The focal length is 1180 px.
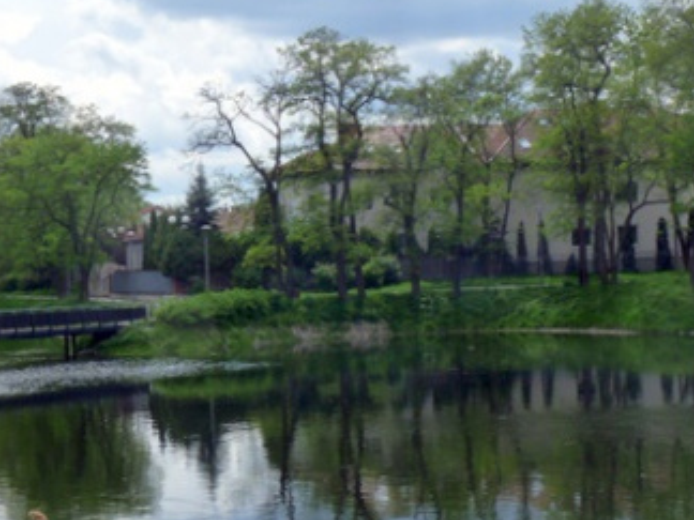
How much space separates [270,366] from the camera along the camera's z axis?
1949 inches

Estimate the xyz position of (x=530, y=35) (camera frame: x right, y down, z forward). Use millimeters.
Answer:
(9451, -11674, 63519)

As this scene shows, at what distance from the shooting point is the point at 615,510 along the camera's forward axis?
18.6 meters

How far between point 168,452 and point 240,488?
5.29m

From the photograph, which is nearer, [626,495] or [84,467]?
[626,495]

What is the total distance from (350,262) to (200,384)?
27.4 m

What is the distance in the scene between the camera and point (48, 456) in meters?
25.7

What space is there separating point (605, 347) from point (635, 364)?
27.7 ft

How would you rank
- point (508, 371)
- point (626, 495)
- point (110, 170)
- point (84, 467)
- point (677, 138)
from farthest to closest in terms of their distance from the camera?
1. point (110, 170)
2. point (677, 138)
3. point (508, 371)
4. point (84, 467)
5. point (626, 495)

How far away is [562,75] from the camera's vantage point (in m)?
61.6

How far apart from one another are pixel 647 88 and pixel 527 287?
13.3 m

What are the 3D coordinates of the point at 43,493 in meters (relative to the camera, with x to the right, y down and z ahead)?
(-5.60, 4.32, 21.24)

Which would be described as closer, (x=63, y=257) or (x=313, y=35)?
(x=313, y=35)

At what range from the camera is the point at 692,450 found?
24155 mm

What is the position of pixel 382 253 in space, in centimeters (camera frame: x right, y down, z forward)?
(226, -39, 7773)

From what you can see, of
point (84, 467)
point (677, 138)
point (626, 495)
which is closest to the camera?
point (626, 495)

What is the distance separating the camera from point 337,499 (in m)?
20.2

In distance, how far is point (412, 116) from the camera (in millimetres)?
63509

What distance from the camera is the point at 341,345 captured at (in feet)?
201

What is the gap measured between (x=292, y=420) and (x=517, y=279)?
146 ft

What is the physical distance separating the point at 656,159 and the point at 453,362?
18987 mm

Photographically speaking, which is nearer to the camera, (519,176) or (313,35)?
(313,35)

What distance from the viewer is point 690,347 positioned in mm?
49827
